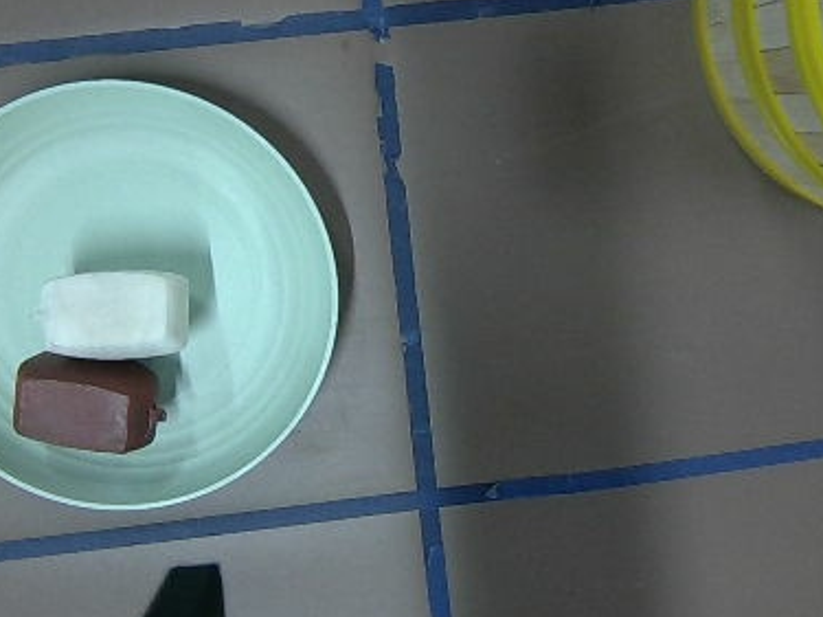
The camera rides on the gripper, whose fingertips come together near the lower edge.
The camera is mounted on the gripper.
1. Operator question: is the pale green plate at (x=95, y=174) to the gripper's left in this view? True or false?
True.
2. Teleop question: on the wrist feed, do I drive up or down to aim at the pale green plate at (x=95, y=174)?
up
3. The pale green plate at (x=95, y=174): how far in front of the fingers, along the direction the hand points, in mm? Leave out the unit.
326
